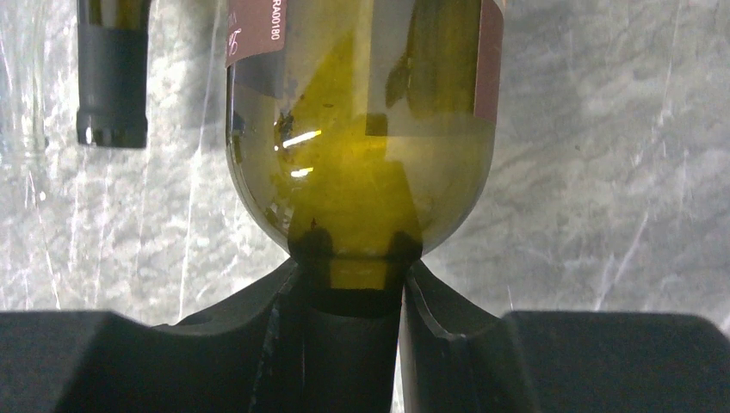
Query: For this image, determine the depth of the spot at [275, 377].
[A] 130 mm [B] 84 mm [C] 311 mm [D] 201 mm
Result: B
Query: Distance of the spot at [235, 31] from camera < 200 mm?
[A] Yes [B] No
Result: A
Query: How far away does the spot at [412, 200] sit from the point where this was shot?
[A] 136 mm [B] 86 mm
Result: B
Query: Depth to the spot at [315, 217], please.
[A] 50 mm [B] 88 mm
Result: B
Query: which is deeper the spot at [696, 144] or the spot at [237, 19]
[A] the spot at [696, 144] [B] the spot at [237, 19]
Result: A
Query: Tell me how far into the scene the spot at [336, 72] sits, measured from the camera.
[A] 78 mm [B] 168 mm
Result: A
